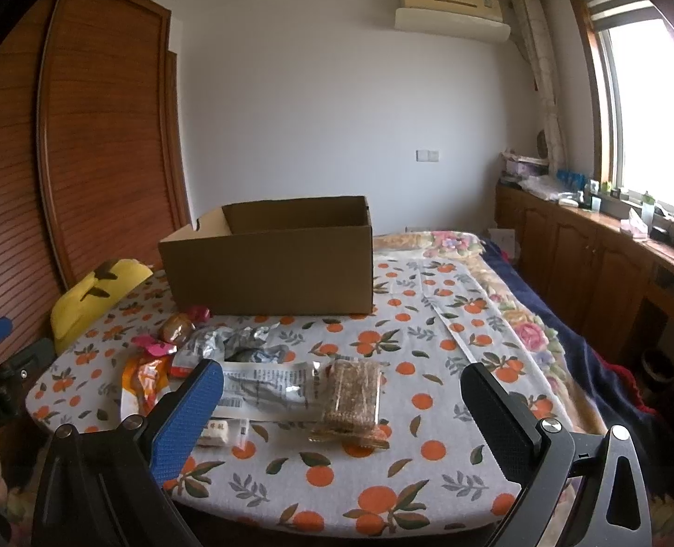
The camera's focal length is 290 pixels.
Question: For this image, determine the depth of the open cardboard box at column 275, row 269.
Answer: It's 36.3 centimeters away.

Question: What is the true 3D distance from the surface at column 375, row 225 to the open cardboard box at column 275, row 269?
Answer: ~192.8 centimeters

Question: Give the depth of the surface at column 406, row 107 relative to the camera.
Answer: Close to 181.5 centimeters.

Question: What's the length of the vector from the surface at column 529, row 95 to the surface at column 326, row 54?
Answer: Close to 166.0 centimeters.

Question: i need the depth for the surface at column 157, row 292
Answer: Depth: 49.0 centimeters.

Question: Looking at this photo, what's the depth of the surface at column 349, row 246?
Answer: It's roughly 34.6 centimeters from the lens.

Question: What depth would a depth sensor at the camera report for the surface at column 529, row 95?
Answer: The surface at column 529, row 95 sits about 161.6 centimeters away.

